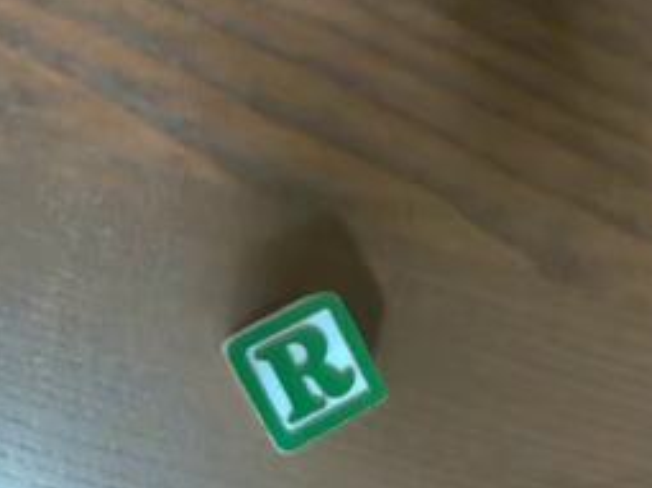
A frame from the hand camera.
Input: Could a parallel gripper set to 0.5 inches close around the block at [300, 356]?
Output: no
